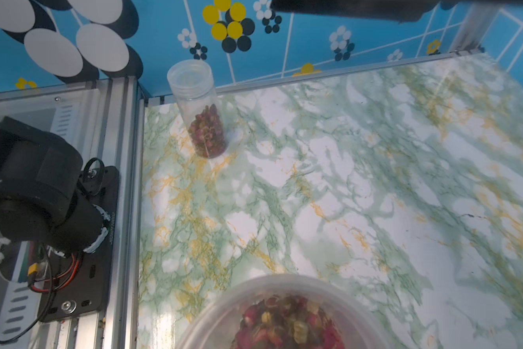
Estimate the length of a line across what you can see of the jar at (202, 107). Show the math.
Physical size ≈ 5.3 cm
Opposite edges: (181, 115), (218, 102)
Size in pixels = √((218 − 181)² + (115 − 102)²) = 39 px
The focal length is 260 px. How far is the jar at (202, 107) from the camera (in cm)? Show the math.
Distance = focal length × physical size ÷ size in pixels = 260 × 5.3 ÷ 39 = 35.3 cm
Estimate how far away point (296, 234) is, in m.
0.357
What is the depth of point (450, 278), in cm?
33.2
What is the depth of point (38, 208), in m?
0.239
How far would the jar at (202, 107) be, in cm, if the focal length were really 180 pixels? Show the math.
Distance = focal length × physical size ÷ size in pixels = 180 × 5.3 ÷ 39 = 24.5 cm
